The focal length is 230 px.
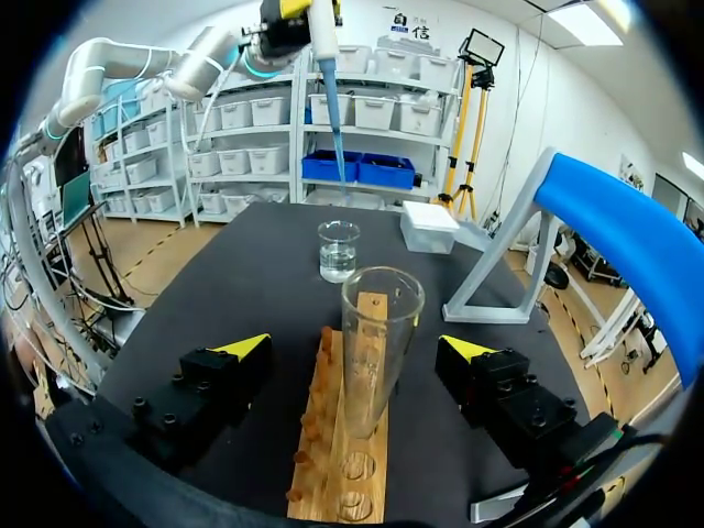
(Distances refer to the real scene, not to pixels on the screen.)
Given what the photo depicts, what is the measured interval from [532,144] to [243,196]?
9.863ft

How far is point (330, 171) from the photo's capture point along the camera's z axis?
1637 millimetres

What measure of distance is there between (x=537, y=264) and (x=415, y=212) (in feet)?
0.929

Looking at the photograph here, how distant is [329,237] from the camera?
0.359m

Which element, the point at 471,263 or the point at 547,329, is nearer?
the point at 547,329

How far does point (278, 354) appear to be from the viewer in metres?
0.253

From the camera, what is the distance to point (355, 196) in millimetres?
2083

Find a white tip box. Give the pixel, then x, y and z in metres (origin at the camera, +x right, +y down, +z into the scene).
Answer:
[429, 224], at (0.143, -0.063, 0.440)

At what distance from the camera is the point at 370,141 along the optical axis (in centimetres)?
202.1

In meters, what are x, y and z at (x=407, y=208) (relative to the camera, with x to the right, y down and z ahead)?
(0.114, -0.109, 0.505)

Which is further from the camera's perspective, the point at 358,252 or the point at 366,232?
the point at 366,232

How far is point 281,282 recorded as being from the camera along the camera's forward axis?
36.5 centimetres

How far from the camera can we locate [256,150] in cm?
161.1

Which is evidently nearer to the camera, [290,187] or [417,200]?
[290,187]

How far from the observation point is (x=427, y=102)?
1.215m

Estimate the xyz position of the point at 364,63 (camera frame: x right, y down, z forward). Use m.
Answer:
(0.055, -1.361, 1.212)

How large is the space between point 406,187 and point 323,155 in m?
0.876

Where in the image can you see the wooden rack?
[329,462]

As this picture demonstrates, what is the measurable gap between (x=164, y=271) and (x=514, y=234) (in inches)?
84.01

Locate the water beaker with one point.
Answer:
(338, 251)

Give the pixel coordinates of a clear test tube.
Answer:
[381, 329]
